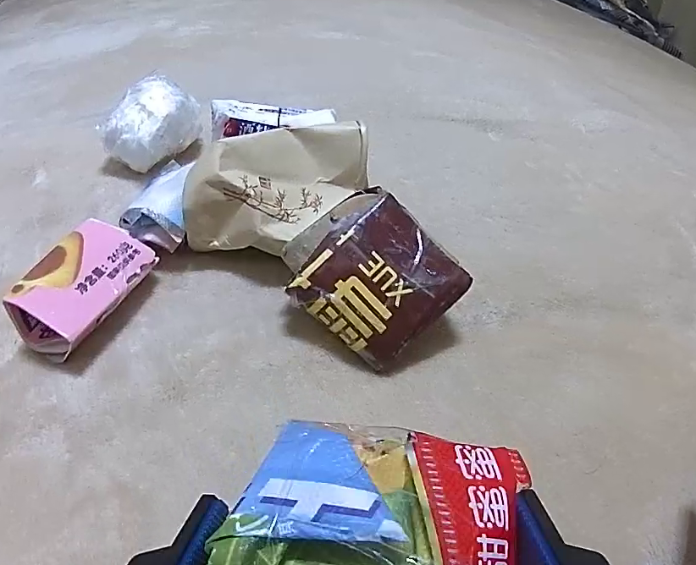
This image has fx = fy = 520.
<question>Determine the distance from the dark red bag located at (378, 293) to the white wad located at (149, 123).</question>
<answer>16.8 cm.</answer>
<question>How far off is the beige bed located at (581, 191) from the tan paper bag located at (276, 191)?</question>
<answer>20.8 cm.</answer>
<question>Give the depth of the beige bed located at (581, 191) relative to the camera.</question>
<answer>32.2 cm.</answer>
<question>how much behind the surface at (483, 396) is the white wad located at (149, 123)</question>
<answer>6.8 cm.</answer>
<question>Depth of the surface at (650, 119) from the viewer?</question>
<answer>48.1 cm.</answer>
